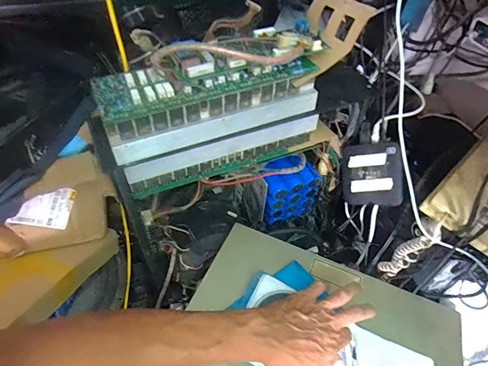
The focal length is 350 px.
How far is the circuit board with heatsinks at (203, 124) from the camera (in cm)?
55.0
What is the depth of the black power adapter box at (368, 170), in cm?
61.9
